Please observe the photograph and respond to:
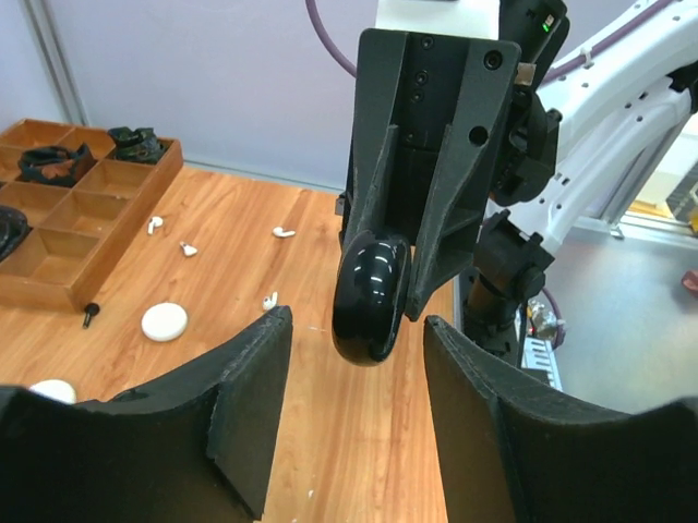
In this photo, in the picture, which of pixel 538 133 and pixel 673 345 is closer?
pixel 538 133

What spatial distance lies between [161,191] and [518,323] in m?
0.569

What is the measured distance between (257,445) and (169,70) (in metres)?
0.796

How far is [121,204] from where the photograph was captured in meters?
0.594

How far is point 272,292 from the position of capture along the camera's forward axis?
559 mm

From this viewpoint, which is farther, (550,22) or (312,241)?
(312,241)

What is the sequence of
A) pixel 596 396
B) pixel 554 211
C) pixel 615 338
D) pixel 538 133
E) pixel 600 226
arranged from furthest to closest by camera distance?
pixel 600 226 > pixel 615 338 > pixel 596 396 > pixel 554 211 > pixel 538 133

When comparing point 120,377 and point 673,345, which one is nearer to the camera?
point 120,377

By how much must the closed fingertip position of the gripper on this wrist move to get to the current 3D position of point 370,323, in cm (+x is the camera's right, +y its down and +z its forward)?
(0.5, -0.1, -1.9)

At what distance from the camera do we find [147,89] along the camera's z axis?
0.764m

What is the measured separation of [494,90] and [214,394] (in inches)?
6.34

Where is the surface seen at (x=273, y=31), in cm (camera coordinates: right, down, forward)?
(-13.1, -37.1, 66.9)

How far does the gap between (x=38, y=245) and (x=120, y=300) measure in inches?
5.10

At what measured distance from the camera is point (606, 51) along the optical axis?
35.1 centimetres

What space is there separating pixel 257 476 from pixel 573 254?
0.713 meters

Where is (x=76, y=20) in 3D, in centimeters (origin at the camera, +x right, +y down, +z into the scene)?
(-46.0, -40.5, 69.5)

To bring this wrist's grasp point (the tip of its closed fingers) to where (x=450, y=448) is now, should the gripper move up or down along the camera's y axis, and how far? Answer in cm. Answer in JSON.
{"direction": "down", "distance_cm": 2.2}

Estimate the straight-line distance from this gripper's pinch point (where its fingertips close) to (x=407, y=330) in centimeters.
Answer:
40.3

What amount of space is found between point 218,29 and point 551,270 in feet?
2.141

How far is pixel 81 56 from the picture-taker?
73.6 centimetres

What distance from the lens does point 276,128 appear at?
781 mm

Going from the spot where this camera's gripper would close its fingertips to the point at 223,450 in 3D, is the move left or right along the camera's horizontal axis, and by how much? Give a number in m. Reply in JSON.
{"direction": "left", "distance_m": 0.024}

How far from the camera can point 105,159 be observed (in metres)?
0.646

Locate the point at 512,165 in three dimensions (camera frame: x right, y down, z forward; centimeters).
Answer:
(11.0, -7.1, 30.0)

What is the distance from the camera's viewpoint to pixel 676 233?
2.573 ft

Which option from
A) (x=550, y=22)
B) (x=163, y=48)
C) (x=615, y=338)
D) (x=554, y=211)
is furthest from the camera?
(x=163, y=48)

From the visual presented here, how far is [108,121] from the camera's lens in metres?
0.817
